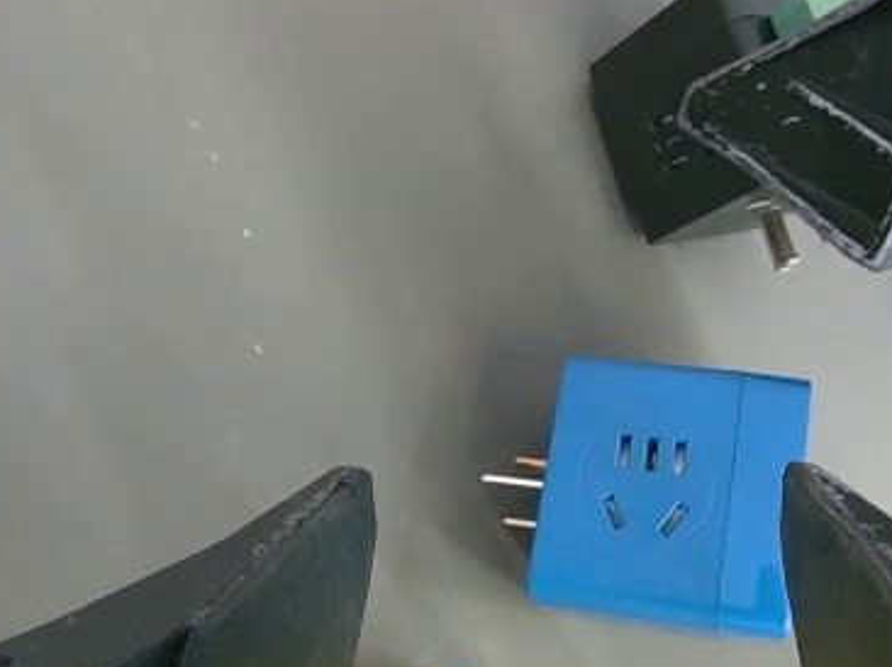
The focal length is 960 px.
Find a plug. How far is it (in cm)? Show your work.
Pixel: (661, 475)
Endpoints: (630, 617), (655, 362)
Span in the image = √((655 - 630)² + (617 - 362)²) = 256 px
True span ≈ 5.9 cm
Depth = focal length · true span / span in the image = 960 · 5.9 / 256 = 22.1 cm
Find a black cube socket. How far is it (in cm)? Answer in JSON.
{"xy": [683, 193], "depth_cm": 27.7}
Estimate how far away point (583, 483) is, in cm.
22.0
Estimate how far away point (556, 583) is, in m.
0.214
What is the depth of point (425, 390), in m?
0.251
